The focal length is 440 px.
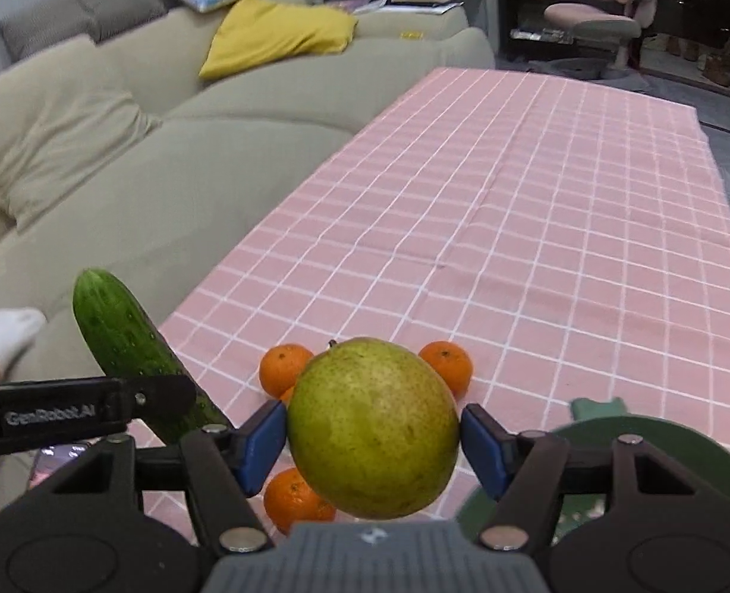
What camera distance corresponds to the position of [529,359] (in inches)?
13.28

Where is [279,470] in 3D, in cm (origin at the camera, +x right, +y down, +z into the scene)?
(-6.1, 12.2, 29.3)

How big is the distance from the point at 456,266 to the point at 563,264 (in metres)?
0.109

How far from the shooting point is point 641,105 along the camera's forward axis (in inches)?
27.89

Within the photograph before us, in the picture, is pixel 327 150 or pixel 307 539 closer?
pixel 307 539

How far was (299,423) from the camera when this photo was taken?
0.126 meters

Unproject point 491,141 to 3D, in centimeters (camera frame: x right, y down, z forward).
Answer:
(18.8, -23.3, 62.1)

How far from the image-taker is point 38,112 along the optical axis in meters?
0.703

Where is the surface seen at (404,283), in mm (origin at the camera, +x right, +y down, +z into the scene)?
(37, -13, 422)

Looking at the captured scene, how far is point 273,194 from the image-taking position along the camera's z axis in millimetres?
624

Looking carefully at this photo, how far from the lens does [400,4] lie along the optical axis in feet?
4.546

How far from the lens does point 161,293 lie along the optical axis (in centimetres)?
48.1

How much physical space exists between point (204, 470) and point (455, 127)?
2.291 feet

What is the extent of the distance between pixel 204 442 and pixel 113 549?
41 millimetres

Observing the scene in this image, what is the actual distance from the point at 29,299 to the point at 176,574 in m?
0.669

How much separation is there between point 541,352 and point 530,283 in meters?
0.082

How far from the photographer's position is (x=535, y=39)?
2119 mm

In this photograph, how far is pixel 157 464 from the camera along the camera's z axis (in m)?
0.084

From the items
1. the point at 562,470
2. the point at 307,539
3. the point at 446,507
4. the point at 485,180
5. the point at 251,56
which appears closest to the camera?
the point at 307,539

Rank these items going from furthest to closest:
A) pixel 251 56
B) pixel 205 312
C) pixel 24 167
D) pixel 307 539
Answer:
pixel 251 56
pixel 24 167
pixel 205 312
pixel 307 539

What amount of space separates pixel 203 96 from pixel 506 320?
1.005m

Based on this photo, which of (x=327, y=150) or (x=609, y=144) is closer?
(x=609, y=144)

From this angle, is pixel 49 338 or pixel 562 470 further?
pixel 49 338
